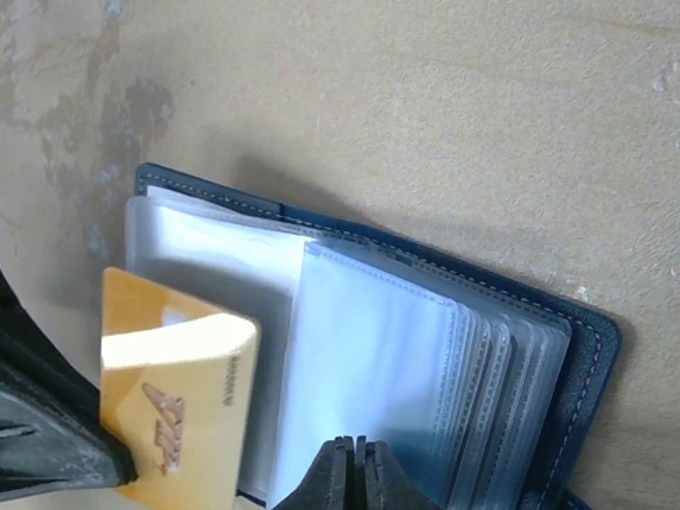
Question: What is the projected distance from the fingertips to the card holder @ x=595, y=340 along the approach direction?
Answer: 8 mm

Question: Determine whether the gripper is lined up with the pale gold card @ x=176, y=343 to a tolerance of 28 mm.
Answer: No

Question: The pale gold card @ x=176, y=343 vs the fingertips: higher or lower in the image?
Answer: Higher

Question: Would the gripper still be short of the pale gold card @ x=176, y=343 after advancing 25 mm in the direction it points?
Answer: Yes

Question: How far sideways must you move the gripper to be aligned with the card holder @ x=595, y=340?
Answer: 52 mm right

